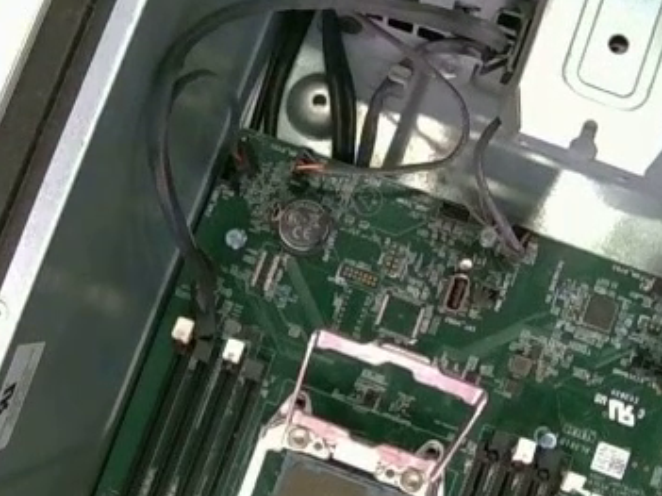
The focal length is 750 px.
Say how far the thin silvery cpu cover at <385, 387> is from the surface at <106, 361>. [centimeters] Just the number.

10.7

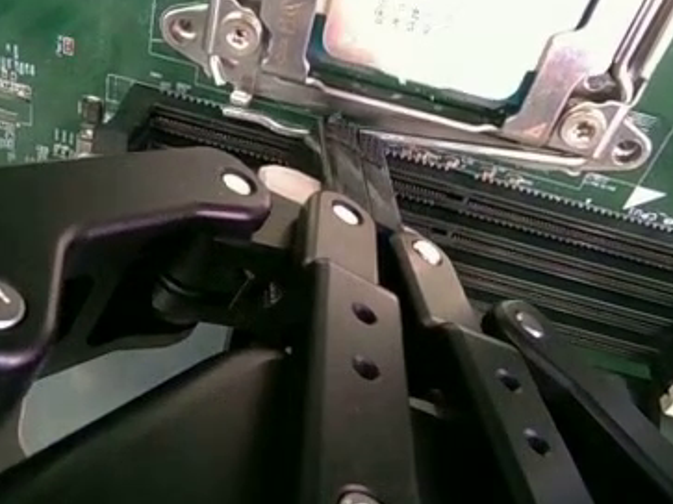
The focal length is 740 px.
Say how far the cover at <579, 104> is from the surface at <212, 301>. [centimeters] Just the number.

8.1

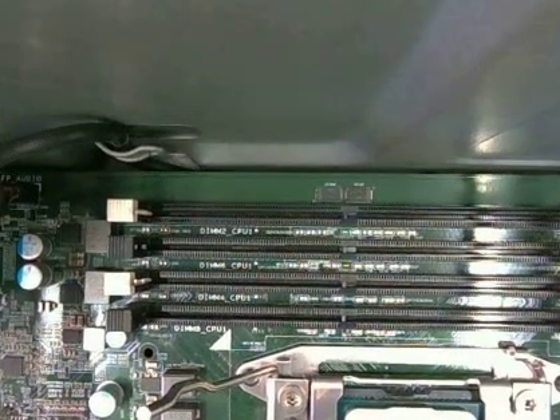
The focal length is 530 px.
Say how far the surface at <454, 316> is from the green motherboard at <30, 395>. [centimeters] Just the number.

13.3

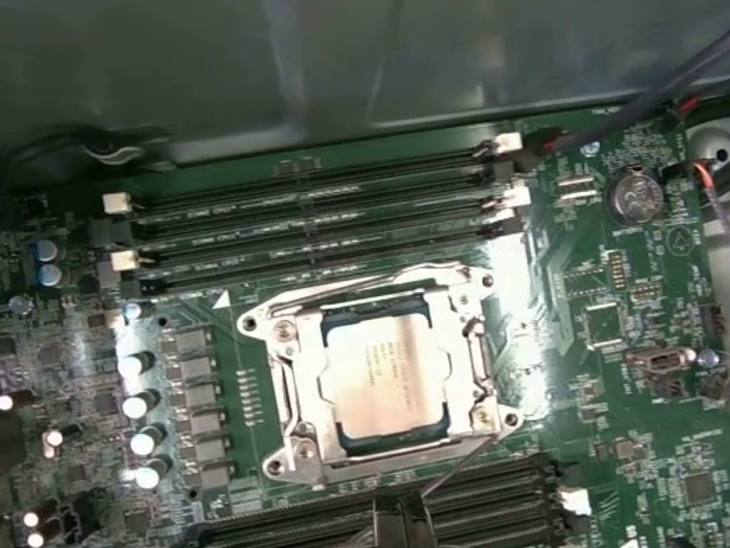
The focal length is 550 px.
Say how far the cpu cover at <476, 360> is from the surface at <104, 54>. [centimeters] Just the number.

15.8

